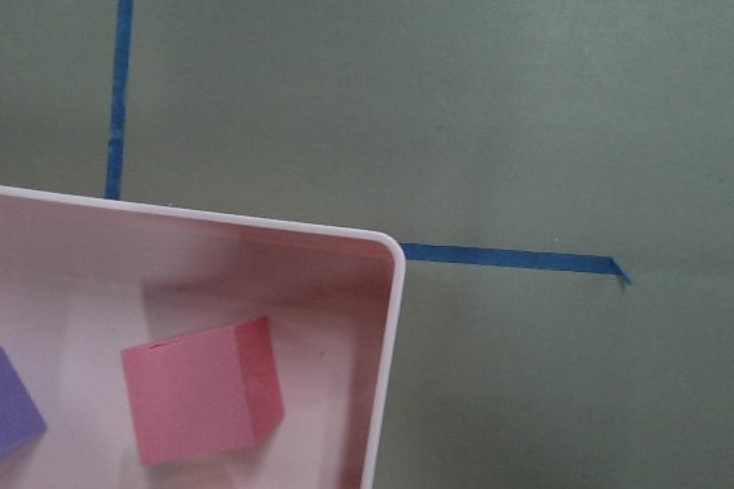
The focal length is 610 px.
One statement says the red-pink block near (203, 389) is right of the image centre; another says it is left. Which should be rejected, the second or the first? The first.
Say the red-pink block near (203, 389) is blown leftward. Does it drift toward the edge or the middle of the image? The edge.
